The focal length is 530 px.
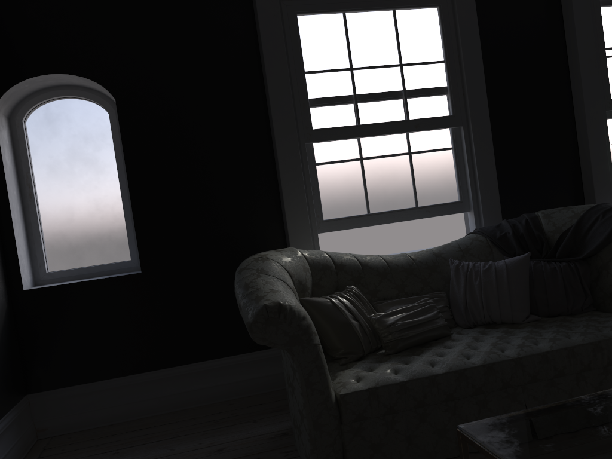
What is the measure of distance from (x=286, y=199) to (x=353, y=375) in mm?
1677

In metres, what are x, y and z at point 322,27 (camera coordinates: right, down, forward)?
(0.13, -1.68, 4.20)

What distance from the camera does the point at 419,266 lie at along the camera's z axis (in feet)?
12.4

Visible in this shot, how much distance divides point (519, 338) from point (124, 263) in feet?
9.77

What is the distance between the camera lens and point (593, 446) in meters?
1.49

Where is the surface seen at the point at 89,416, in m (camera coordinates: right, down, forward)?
(-1.59, 1.30, 3.90)

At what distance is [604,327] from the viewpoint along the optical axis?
3.09 m

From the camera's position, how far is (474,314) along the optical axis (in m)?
3.48

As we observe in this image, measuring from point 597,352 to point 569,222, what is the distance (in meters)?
1.13

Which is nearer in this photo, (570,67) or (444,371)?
(444,371)

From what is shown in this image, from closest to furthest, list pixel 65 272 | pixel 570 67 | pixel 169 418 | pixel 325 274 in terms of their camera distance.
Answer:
1. pixel 325 274
2. pixel 169 418
3. pixel 65 272
4. pixel 570 67

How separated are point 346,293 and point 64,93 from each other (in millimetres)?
2725

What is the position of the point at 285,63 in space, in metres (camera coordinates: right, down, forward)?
(-0.16, -1.36, 4.08)

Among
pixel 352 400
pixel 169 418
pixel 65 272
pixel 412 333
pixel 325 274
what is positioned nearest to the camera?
pixel 352 400

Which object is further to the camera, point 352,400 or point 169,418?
point 169,418

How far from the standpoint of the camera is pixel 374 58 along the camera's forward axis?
169 inches

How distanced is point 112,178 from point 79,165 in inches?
10.7

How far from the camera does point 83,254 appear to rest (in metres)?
4.24

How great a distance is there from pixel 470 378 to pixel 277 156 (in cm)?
219

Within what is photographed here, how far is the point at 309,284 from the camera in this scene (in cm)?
339

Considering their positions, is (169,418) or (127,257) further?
(127,257)

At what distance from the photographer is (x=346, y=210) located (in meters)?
4.31

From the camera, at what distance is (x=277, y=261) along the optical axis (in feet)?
10.6
